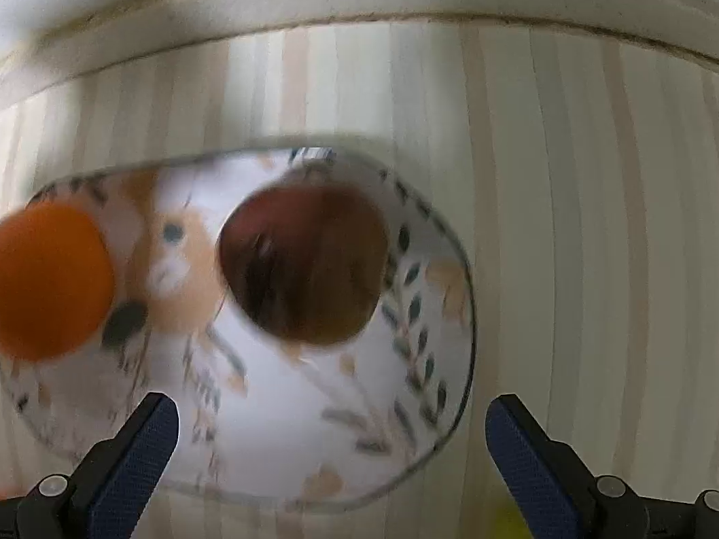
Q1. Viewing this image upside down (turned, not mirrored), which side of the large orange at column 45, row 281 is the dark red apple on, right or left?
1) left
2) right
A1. 1)

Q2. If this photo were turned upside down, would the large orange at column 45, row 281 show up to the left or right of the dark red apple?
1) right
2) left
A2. 1)

